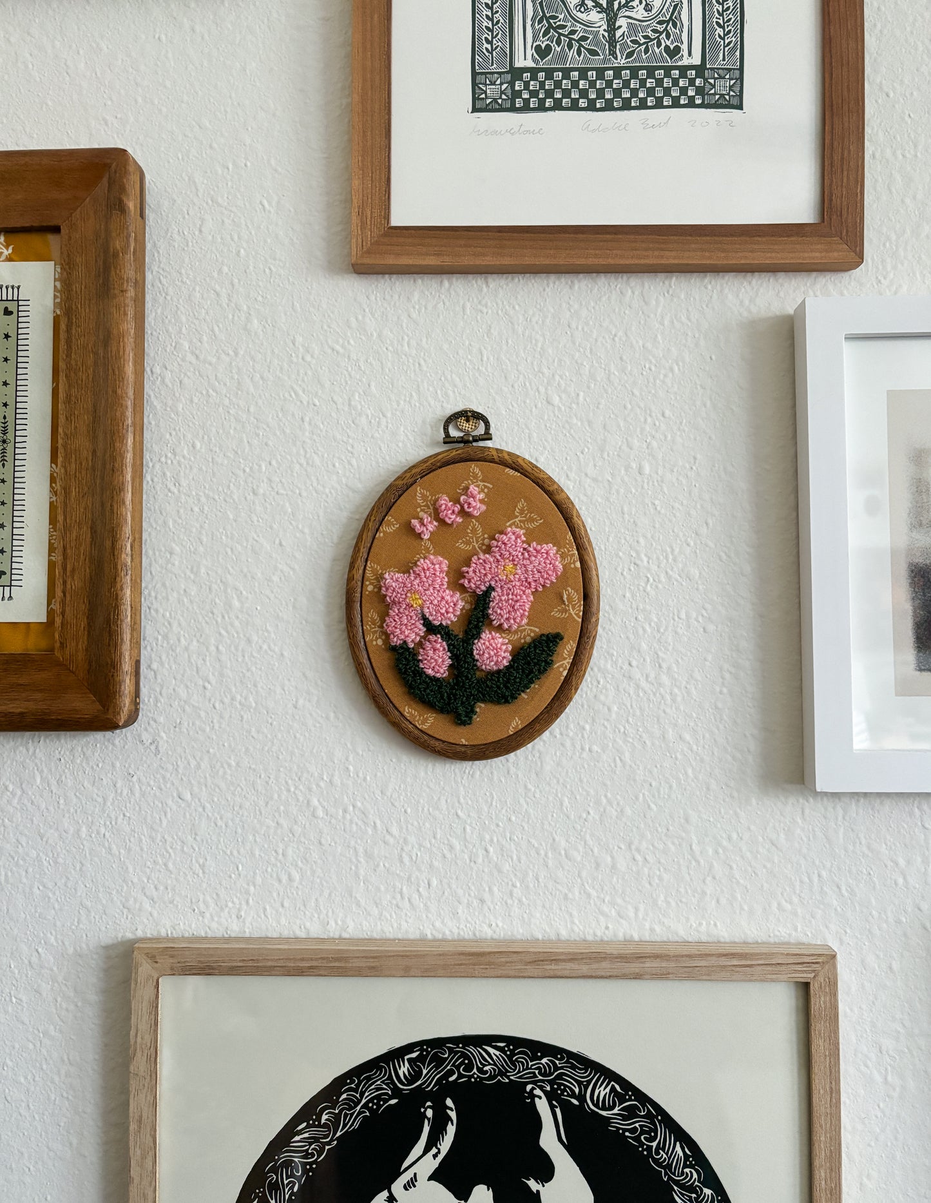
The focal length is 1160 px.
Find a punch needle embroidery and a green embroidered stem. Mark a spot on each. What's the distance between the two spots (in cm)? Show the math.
Punch needle embroidery: pixel (478, 644), depth ≈ 52.5 cm
Green embroidered stem: pixel (468, 673), depth ≈ 52.4 cm
Offset across the image ≈ 1.4 cm
Depth offset = 52.5 - 52.4 = 0.1 cm
Straight-line distance = sqrt(offset across the image^2 + depth offset^2) = sqrt(1.4^2 + 0.1^2) = 1.4 cm
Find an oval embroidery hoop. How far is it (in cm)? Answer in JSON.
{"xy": [471, 599], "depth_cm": 53.0}
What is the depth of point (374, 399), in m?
0.547
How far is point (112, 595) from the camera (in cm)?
52.6
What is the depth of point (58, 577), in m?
0.529
